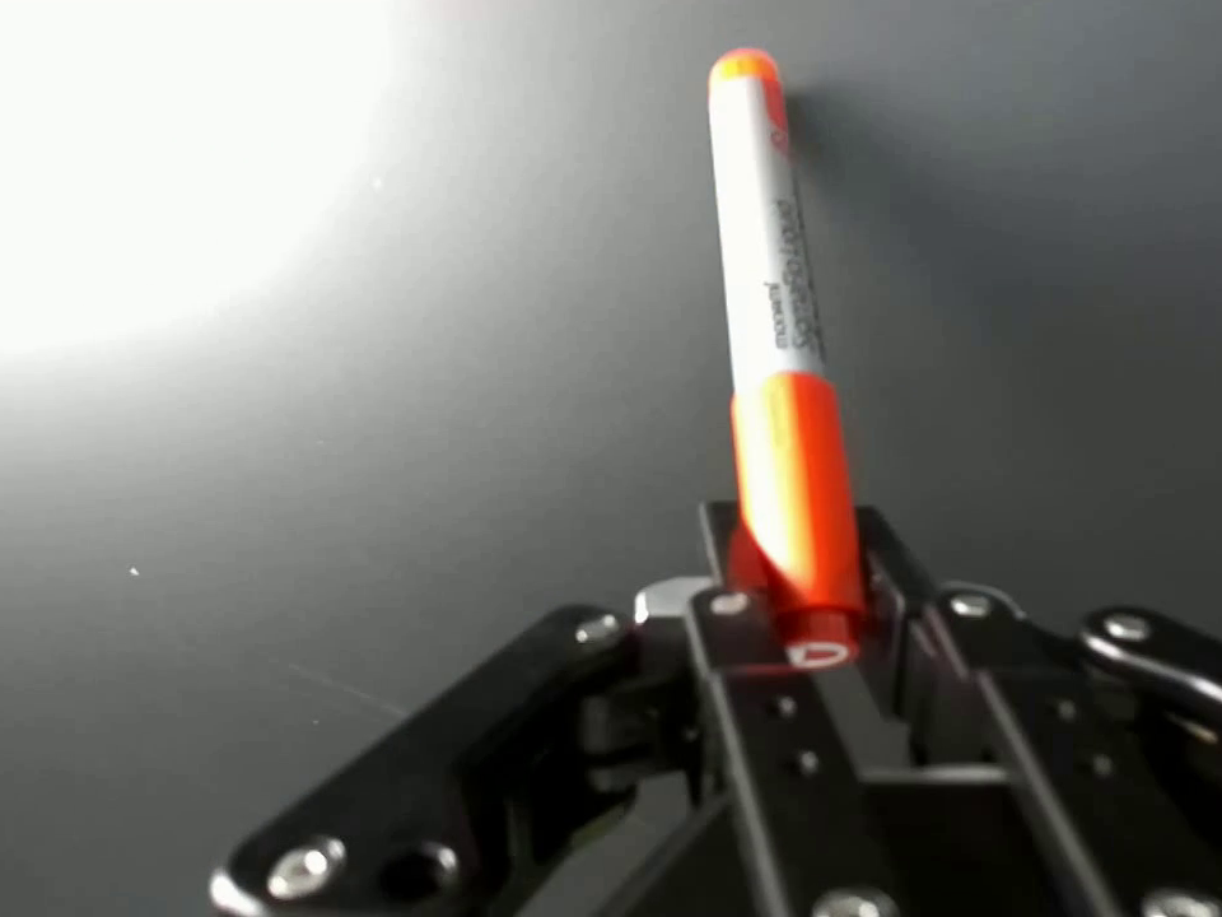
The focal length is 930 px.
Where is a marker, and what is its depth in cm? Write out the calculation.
Location: (786, 409)
Endpoints: (732, 364), (823, 351)
Apparent size = √((823 − 732)² + (364 − 351)²) = 92 px
True size ≈ 1.6 cm
Distance from the camera = focal length × true size ÷ apparent size = 930 × 1.6 ÷ 92 = 16.2 cm
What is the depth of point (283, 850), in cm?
8.3
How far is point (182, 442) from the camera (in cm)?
28.9
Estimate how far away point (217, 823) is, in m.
0.317
